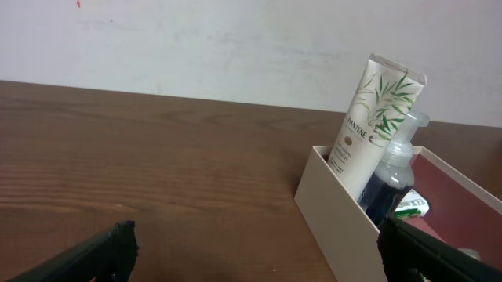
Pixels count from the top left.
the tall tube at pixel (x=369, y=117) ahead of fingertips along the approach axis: 16 cm
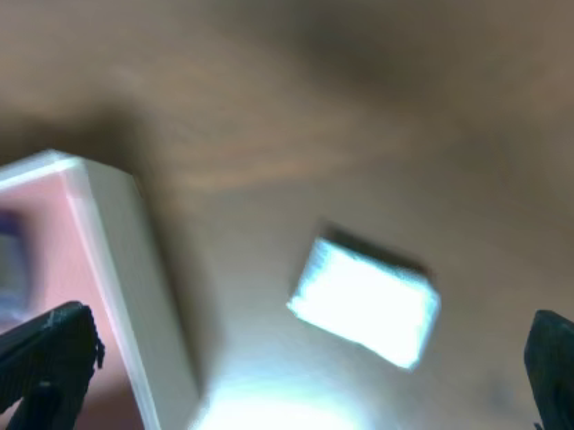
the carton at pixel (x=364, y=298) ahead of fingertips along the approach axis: 20 cm
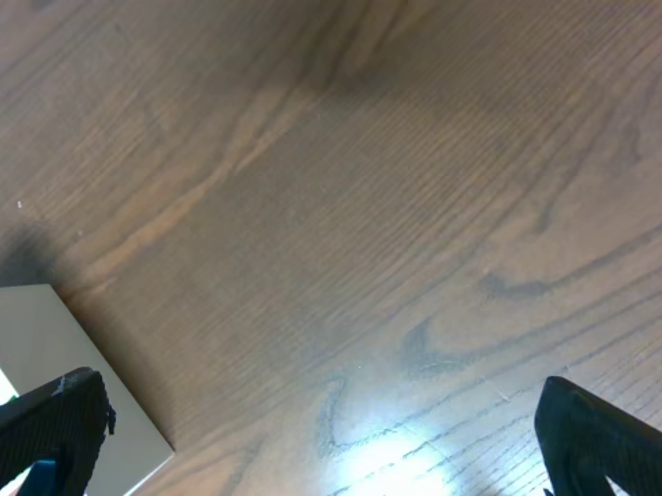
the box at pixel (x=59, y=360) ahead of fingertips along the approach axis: 20 cm
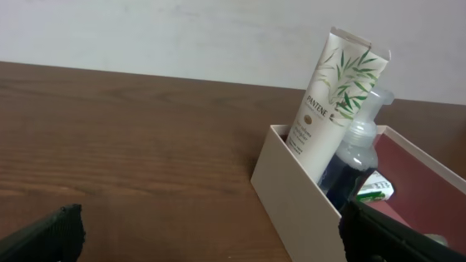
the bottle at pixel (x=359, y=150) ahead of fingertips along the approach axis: 17 cm
